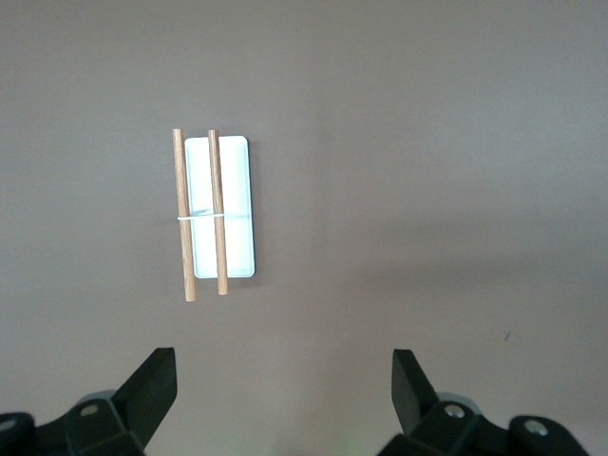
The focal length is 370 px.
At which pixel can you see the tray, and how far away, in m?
[238, 180], 0.626 m

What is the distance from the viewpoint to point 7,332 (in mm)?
677

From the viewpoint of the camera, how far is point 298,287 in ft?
2.134

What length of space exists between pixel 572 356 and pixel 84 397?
89.9 cm

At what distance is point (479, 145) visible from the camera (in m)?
0.612

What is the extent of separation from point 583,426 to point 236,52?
0.899m

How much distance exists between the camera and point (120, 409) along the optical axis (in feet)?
0.377

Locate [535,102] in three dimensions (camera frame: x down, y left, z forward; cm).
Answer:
(-21.4, -37.6, 60.0)

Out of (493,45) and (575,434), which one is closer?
(493,45)

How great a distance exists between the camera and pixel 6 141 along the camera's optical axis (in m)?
0.634

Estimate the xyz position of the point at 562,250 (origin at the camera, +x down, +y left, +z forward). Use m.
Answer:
(0.031, -0.441, 0.629)

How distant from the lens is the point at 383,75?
23.73 inches

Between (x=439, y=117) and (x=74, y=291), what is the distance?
0.710m

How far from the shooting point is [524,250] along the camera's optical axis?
0.630 m

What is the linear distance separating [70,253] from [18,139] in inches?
8.44

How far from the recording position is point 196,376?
2.224 ft

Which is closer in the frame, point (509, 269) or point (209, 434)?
point (509, 269)
